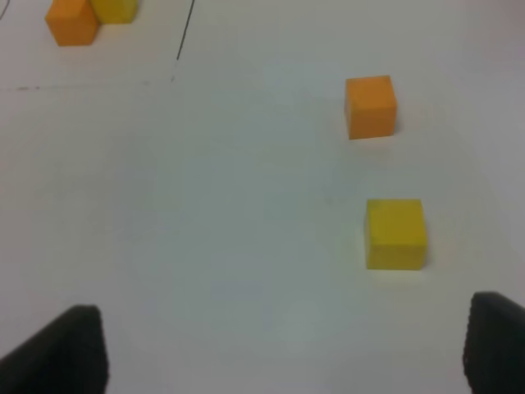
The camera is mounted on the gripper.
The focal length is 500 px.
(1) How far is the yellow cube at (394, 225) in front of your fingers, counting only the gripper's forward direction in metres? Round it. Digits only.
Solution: 0.21
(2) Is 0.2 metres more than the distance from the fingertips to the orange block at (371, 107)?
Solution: no
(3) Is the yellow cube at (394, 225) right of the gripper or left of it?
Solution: right
